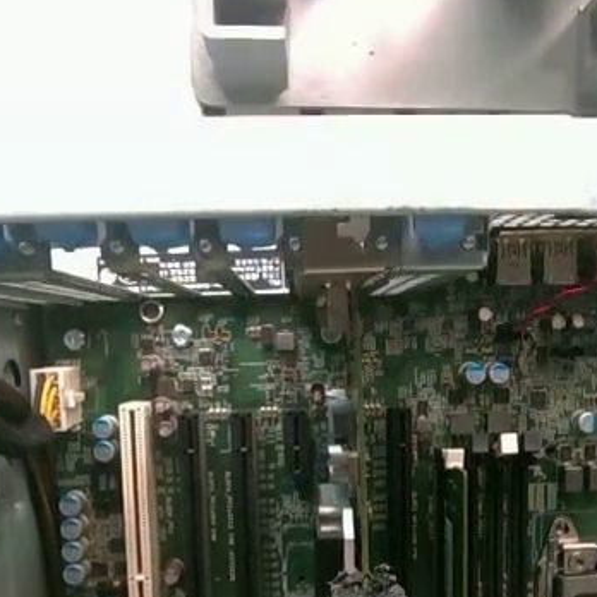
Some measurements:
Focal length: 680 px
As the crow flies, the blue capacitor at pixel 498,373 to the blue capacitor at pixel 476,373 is 0.9 centimetres.
